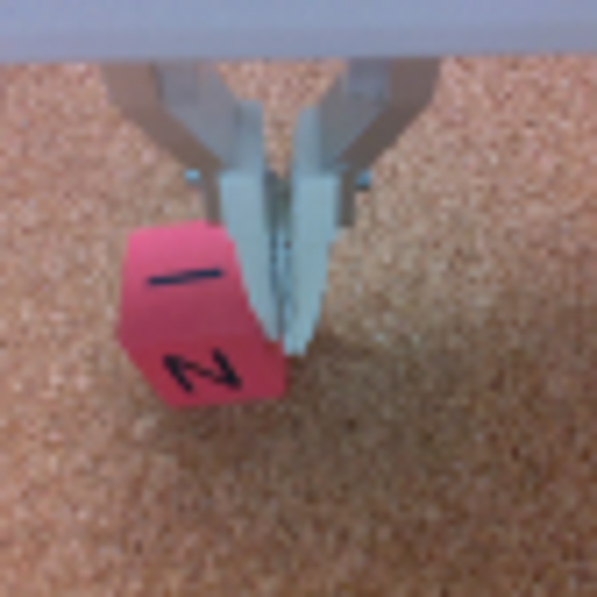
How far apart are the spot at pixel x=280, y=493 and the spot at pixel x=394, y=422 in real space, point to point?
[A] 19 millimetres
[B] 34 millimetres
[B]
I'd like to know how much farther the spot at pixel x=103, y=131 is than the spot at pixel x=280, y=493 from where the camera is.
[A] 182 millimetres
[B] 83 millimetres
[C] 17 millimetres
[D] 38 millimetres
[B]
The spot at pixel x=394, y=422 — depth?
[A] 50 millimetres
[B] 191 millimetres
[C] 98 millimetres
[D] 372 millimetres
[B]
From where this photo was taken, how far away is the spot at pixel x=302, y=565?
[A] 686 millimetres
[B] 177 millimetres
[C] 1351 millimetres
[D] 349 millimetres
[B]
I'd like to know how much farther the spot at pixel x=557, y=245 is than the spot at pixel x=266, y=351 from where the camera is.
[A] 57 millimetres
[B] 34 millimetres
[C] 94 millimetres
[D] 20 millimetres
[B]
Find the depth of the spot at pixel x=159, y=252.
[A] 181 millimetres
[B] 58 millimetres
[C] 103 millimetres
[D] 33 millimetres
[A]
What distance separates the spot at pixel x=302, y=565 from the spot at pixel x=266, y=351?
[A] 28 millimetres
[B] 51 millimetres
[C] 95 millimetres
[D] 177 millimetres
[B]
